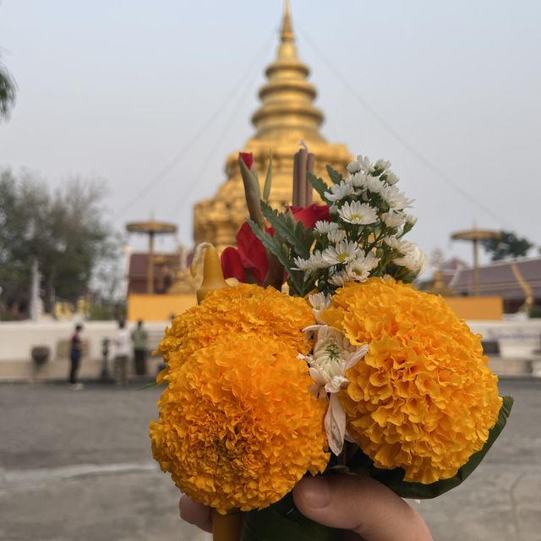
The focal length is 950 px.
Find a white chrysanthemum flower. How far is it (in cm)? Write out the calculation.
Pixel: (331, 377)
Endpoints: (328, 326), (336, 455)
Size in pixels = √((336 − 328)² + (455 − 326)²) = 129 px
True size ≈ 4.9 cm
Depth = focal length × true size / size in pixels = 950 × 4.9 / 129 = 36.1 cm
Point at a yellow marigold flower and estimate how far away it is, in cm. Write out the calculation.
Pixel: (414, 379)
Endpoints: (372, 278), (453, 474)
Size in pixels = √((453 − 372)² + (474 − 278)²) = 212 px
True size ≈ 7.9 cm
Depth = focal length × true size / size in pixels = 950 × 7.9 / 212 = 35.4 cm
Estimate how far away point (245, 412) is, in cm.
34.5
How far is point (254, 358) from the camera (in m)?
0.35
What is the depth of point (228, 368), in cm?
34.8
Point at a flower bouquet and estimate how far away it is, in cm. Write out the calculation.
Pixel: (319, 360)
Endpoints: (244, 539), (396, 177)
Size in pixels = √((396 − 244)² + (539 − 177)²) = 393 px
True size ≈ 14.9 cm
Depth = focal length × true size / size in pixels = 950 × 14.9 / 393 = 36.0 cm
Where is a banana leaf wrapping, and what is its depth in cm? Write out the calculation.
Pixel: (359, 465)
Endpoints: (240, 538), (509, 414)
Size in pixels = √((509 − 240)² + (538 − 414)²) = 296 px
True size ≈ 12.1 cm
Depth = focal length × true size / size in pixels = 950 × 12.1 / 296 = 38.8 cm
